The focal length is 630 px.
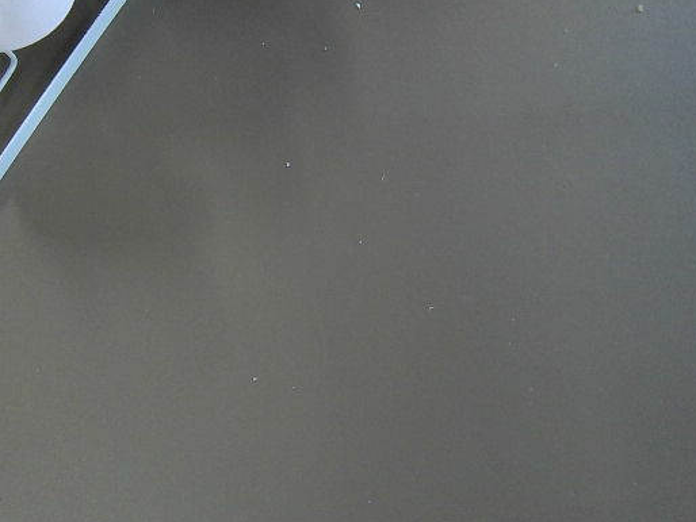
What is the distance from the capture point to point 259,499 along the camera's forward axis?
37.6 centimetres

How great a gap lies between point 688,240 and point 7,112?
16.80 inches

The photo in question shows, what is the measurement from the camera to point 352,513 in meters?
0.380

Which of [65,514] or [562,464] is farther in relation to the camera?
[562,464]

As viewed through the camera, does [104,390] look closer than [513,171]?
Yes

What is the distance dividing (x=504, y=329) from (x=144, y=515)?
0.244 metres

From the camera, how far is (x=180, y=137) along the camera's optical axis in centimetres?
38.2

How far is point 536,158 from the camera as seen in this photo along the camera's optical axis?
0.398 metres

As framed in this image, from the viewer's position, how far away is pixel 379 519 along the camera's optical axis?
380mm

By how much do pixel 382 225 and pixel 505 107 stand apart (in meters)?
0.107

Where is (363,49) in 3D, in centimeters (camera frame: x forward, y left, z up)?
(39.3, -1.0, 13.2)

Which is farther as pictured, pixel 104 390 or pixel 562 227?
pixel 562 227

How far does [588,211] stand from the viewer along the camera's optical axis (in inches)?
15.69

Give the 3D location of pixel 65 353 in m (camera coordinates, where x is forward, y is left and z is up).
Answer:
(0.371, 0.169, -0.055)

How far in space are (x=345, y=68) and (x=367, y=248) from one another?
4.44 inches

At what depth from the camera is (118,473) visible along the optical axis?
37.0 centimetres

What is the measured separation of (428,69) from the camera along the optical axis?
0.395 metres

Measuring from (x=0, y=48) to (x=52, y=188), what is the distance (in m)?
0.103

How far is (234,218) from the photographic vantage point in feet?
1.254

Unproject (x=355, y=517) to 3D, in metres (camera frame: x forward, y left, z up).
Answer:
(0.380, -0.004, -0.154)

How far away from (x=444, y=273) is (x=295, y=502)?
0.541 ft
